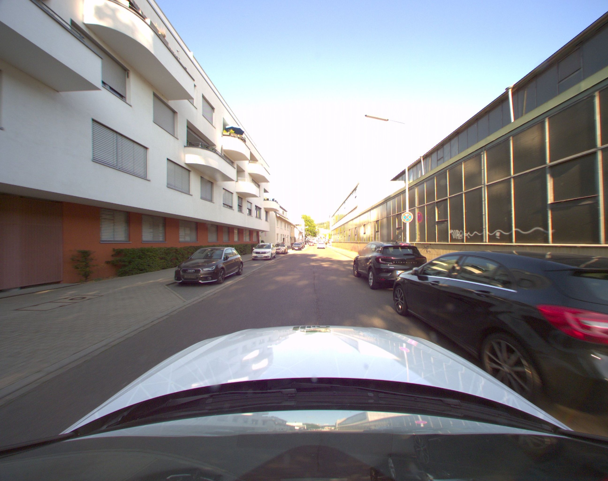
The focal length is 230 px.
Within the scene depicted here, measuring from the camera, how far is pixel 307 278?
30.9 feet

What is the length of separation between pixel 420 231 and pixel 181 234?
15539 millimetres

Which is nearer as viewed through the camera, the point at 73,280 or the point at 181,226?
the point at 73,280

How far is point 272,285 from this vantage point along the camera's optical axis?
8097 millimetres

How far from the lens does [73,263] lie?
899 centimetres

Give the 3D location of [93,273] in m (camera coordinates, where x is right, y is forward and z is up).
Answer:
(-8.79, 9.30, -1.37)

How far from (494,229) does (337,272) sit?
6.33 metres

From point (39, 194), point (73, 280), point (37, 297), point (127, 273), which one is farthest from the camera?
point (127, 273)

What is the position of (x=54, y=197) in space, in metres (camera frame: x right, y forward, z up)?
(-8.55, 7.67, 1.39)

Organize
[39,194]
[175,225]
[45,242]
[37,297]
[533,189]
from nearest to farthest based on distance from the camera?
[533,189] → [37,297] → [39,194] → [45,242] → [175,225]

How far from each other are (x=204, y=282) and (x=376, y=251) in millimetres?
6233

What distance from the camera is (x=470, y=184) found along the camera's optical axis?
27.2ft

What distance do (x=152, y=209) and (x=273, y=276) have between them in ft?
22.6

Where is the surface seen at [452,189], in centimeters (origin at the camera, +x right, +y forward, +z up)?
(587, 926, 199)

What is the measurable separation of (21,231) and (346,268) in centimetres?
1322

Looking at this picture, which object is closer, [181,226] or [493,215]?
[493,215]

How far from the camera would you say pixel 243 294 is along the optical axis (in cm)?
699

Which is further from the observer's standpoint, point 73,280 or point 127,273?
point 127,273

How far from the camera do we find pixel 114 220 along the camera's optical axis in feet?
35.8

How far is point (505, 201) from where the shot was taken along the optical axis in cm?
685

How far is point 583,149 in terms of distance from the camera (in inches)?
191

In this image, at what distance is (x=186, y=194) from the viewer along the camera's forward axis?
46.0ft

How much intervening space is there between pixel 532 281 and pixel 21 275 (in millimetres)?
12710
